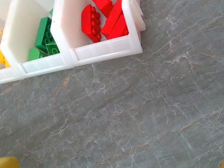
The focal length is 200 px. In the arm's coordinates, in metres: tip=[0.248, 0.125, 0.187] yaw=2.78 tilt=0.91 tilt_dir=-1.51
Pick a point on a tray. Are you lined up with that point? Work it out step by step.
Tray: at (102, 53)
Going straight down, the gripper lands at: (187, 165)
Offset right in the image ≈ -0.099 m
Offset up in the image ≈ 0.159 m
Image right, in the arm's axes = (cos(yaw), sin(yaw)) = (cos(2.78), sin(2.78)) = (-0.935, 0.354)
Image up, in the arm's axes = (-sin(yaw), cos(yaw)) = (-0.354, -0.935)
Move = offset right * image right + offset up * image up = -0.099 * (-0.935, 0.354) + 0.159 * (-0.354, -0.935) = (0.036, -0.184) m
New position = tip + move = (0.248, 0.125) + (0.036, -0.184) = (0.284, -0.059) m
Distance to move = sqrt(0.036^2 + (-0.184)^2) = 0.187 m
Lined up (within 0.02 m)? 0.187 >= 0.02, so no
